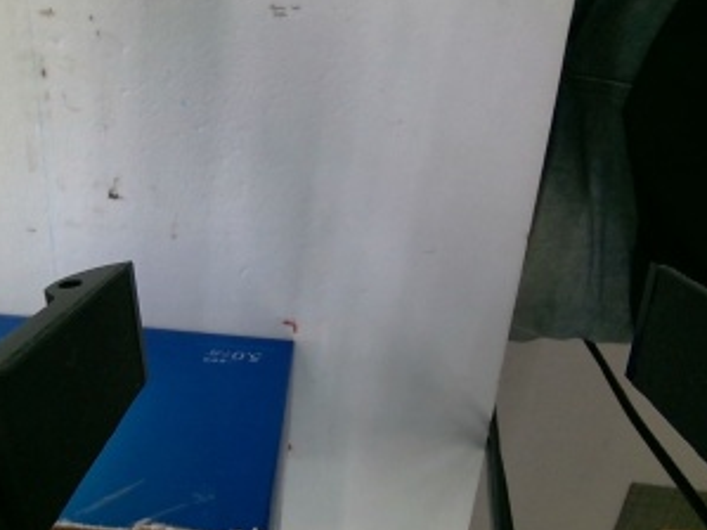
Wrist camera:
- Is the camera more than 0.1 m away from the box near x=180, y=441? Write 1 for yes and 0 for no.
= 1
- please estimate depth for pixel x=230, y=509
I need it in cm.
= 19.7
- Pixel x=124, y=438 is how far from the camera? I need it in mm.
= 228
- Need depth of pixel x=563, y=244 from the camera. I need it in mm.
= 416
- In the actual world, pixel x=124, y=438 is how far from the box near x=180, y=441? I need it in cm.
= 2.5
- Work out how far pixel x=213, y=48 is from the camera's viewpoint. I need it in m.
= 0.287
